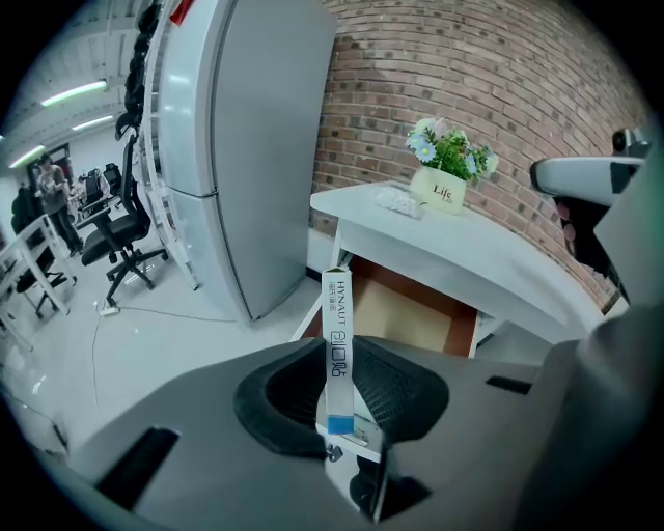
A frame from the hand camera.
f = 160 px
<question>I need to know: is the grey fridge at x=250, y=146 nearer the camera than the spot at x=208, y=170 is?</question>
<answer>no</answer>
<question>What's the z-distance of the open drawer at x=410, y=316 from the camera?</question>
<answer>33.6 centimeters</answer>
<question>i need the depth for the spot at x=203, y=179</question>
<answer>30.9 centimeters</answer>
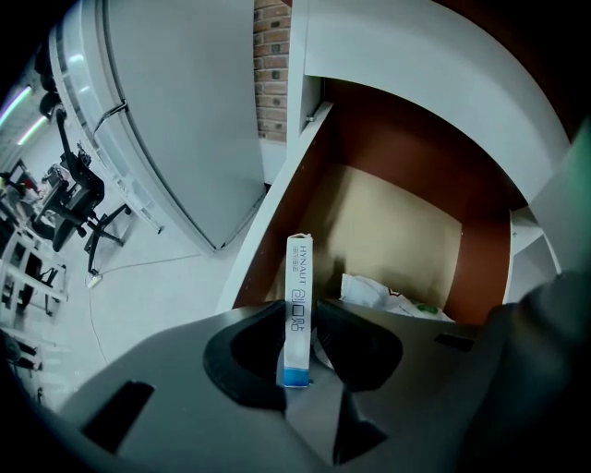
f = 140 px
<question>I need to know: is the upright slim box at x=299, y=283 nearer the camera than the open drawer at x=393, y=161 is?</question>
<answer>yes</answer>
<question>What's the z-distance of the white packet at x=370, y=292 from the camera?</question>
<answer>13.7 centimeters</answer>
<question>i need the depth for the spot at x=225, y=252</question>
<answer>68.2 centimeters</answer>
